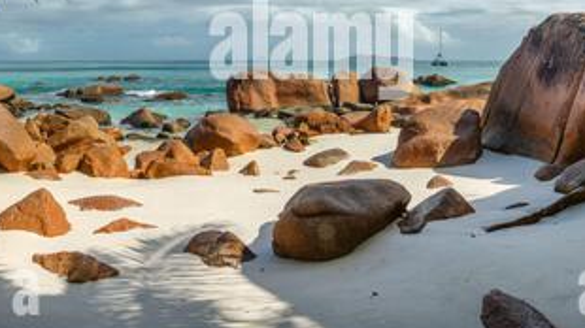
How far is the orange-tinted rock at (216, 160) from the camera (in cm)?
799.2
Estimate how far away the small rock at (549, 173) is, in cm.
580.9
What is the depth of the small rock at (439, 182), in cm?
621.1
